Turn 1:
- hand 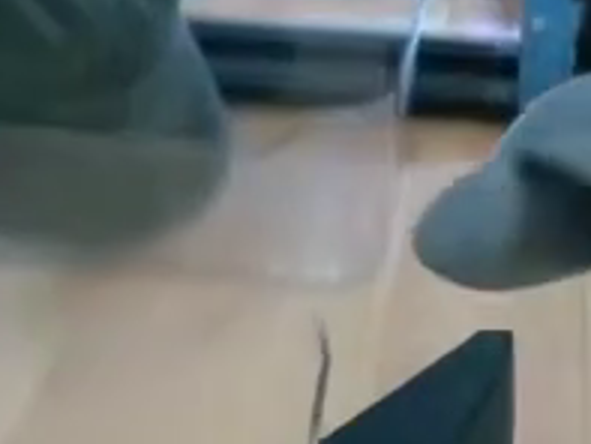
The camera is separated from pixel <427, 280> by 49.4 cm.
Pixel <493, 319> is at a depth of 46.7 cm.
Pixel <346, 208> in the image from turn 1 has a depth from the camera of 53.8 cm.
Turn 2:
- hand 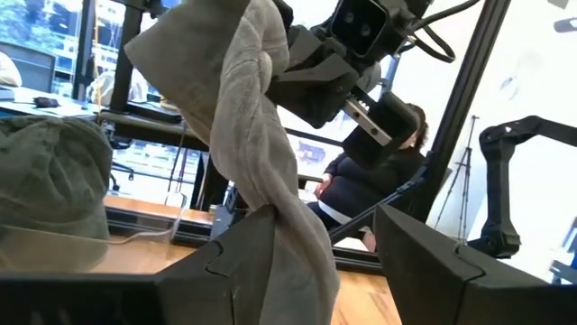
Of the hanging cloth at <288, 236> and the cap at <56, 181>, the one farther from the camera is the cap.
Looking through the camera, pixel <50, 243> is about 36.7 cm away.
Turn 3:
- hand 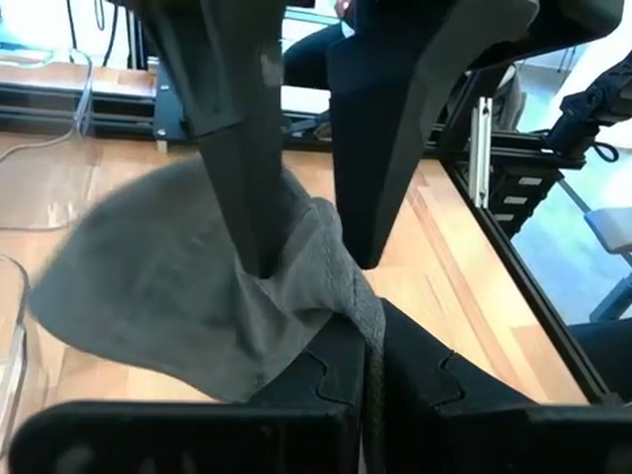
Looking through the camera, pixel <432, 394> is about 6.0 cm away.
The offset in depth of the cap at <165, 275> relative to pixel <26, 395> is -16.0 cm.
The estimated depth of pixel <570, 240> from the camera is 204.5 cm.
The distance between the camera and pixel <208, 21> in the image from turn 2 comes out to 15.8 cm.
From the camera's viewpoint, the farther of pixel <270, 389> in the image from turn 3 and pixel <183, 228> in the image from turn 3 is pixel <183, 228> in the image from turn 3.
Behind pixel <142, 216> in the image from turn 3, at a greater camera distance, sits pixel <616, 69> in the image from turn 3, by 46.3 cm.
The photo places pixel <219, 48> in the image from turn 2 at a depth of 15.9 cm.
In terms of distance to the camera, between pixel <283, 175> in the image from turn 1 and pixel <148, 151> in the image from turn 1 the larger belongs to pixel <283, 175> in the image from turn 1.
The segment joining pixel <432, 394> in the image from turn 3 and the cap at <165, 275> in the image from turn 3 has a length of 11.7 cm.
